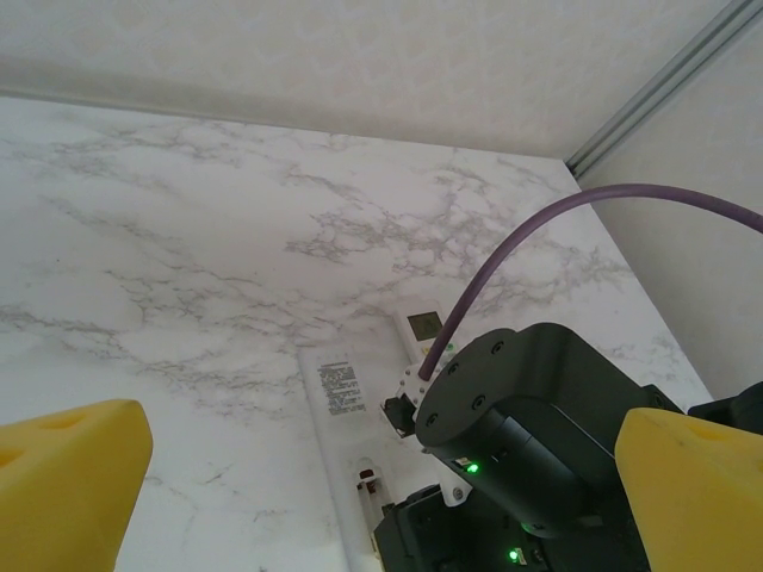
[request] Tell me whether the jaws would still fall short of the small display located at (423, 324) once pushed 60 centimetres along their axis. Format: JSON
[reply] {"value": false}
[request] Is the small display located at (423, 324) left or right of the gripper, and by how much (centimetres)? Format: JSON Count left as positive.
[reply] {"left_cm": -3.6}
